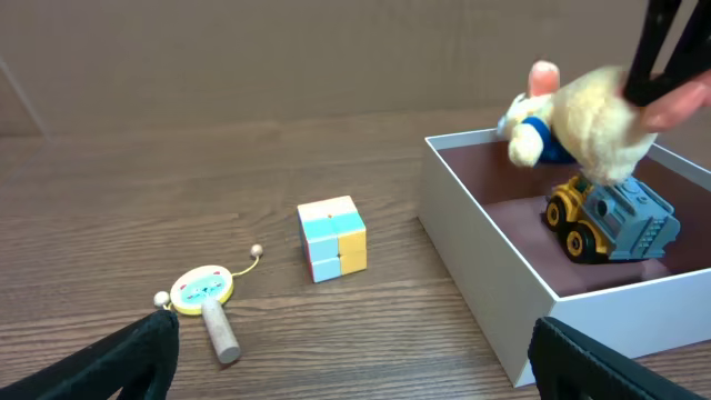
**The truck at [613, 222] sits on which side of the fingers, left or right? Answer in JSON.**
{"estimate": "right"}

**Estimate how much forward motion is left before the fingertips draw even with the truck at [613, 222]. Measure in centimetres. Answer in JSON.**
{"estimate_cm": 18.0}

